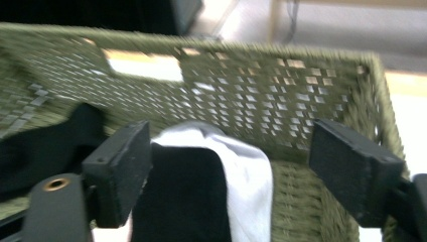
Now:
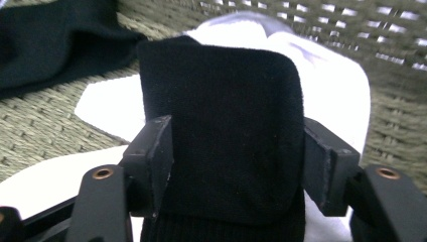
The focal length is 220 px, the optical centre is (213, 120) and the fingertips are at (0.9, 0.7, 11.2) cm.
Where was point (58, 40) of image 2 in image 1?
[63, 151]
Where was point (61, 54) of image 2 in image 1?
[64, 161]
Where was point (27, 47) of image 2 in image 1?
[37, 158]
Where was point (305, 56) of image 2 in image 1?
[229, 148]
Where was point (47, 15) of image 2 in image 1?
[54, 133]
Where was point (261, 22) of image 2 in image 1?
[202, 129]
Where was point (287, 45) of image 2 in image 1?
[218, 143]
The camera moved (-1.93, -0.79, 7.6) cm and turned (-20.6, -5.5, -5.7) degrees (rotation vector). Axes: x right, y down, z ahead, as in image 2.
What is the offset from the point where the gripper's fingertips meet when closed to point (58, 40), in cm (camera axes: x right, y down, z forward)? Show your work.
In image 1: (63, 151)
Lens distortion: small
With the camera's turn undone = (63, 151) rotated by (20.6, 5.5, 5.7) degrees = (91, 58)
Shift in x = 91 − 58 = 33 px
Pixels from centre = 91 − 213 = -122 px
Depth = (focal length × move right − pixels from centre × move ahead) ÷ shift = (220 × (-1.93) − (-122) × 7.6) ÷ 33 = (-424.6 − (-927.2)) ÷ 33 = 502.6 ÷ 33 = 15.2 cm
Right of the camera = (x − centre x) × depth ÷ focal length = (58 − 213) × 15.2 ÷ 220 = -10.7 cm
Down from the camera = (y − centre y) × depth ÷ focal length = (40 − 120) × 15.2 ÷ 220 = -5.5 cm
Offset = (right, down, depth) − fingertips = (-10.7, -5.5, 15.2) − (0.9, 0.7, 11.2) = (-11.6, -6.2, 4.0) cm
Between the fingers? no
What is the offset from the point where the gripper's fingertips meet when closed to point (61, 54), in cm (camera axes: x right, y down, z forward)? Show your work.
In image 1: (64, 161)
Lens distortion: small
With the camera's turn undone = (64, 161) rotated by (20.6, 5.5, 5.7) degrees = (93, 68)
Shift in x = 93 − 61 = 32 px
Pixels from centre = 93 − 213 = -120 px
Depth = (focal length × move right − pixels from centre × move ahead) ÷ shift = (220 × (-1.93) − (-120) × 7.6) ÷ 32 = (-424.6 − (-912)) ÷ 32 = 487.4 ÷ 32 = 15.2 cm
Right of the camera = (x − centre x) × depth ÷ focal length = (61 − 213) × 15.2 ÷ 220 = -10.5 cm
Down from the camera = (y − centre y) × depth ÷ focal length = (54 − 120) × 15.2 ÷ 220 = -4.6 cm
Offset = (right, down, depth) − fingertips = (-10.5, -4.6, 15.2) − (0.9, 0.7, 11.2) = (-11.4, -5.3, 4.0) cm
Between the fingers? no
